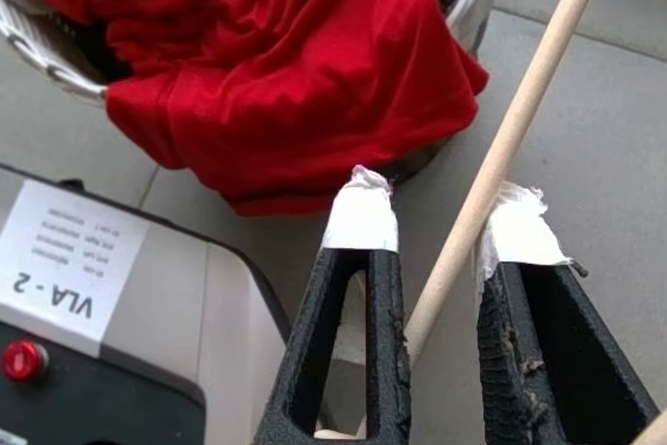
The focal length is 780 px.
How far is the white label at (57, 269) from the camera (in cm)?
52.8
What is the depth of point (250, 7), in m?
0.44
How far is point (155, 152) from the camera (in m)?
0.48
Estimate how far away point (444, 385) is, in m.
0.71
